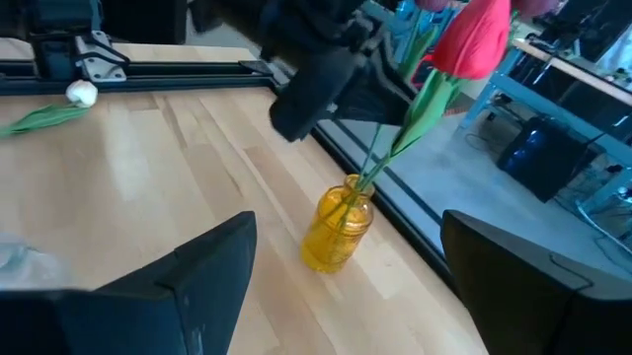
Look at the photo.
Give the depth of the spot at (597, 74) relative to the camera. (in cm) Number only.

217.8

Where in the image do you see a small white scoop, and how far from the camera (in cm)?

Can't see any small white scoop.

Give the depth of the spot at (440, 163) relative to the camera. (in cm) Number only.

242.1

